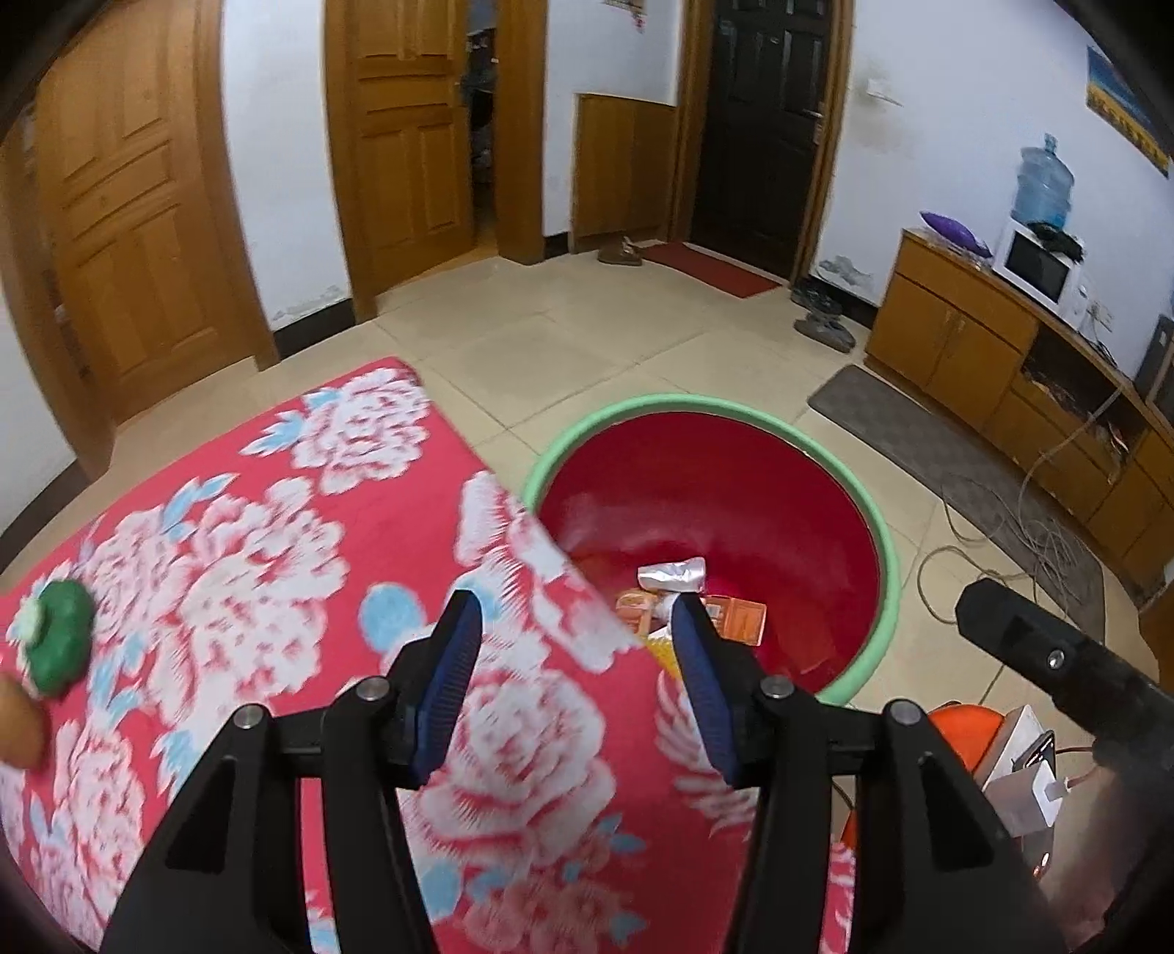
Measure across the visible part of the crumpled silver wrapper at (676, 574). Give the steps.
Real span ≈ 7.3 cm
Edge pixels: (637, 576), (706, 574)
Apparent span = √((706 − 637)² + (576 − 574)²) = 69 px
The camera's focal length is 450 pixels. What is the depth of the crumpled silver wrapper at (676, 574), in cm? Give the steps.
Distance from the camera = focal length × real span / apparent span = 450 × 7.3 / 69 = 47.6 cm
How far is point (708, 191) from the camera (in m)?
2.21
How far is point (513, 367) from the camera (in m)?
1.37
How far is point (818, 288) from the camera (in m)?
1.94
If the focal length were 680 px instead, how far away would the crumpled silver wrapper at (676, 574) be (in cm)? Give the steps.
Distance from the camera = focal length × real span / apparent span = 680 × 7.3 / 69 = 71.9 cm
